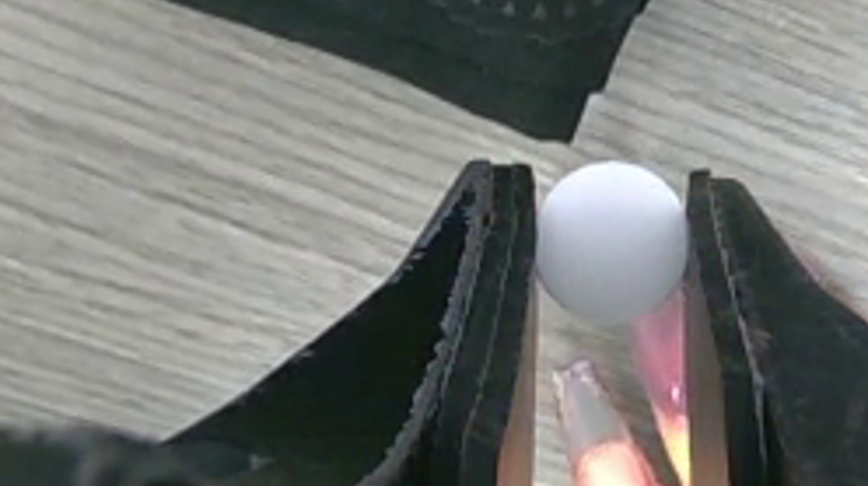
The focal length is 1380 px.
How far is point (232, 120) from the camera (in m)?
0.190
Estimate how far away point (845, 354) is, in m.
0.093
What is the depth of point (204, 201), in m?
0.194
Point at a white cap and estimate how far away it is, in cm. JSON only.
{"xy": [610, 225], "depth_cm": 15.2}
